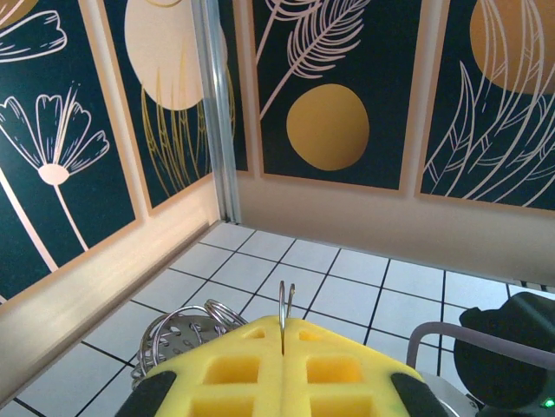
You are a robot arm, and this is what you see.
The range from the camera to pixel (526, 182) is 23.5 inches.
As the crow flies, pixel (156, 177) to pixel (526, 182) is 26.7 inches.
Measured from the camera, pixel (305, 162) sits behind pixel (260, 367) by 27.4 inches.
Pixel (260, 108) is at a depth of 29.6 inches.
